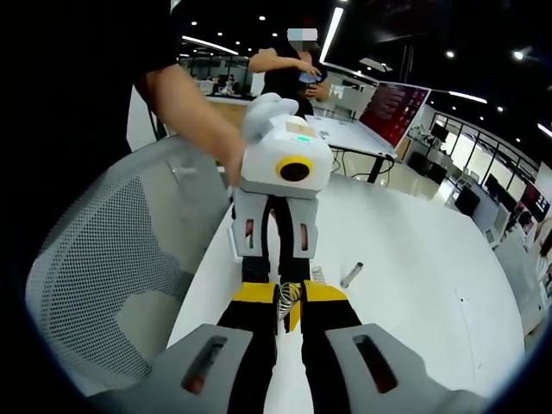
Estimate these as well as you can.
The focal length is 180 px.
[INFO] the spot at pixel x=148, y=178 depth value: 20.4 cm.
[INFO] lens-to-spring at x=286, y=298 distance: 11.5 cm.
[INFO] the spot at pixel x=135, y=217 z-depth: 18.1 cm.
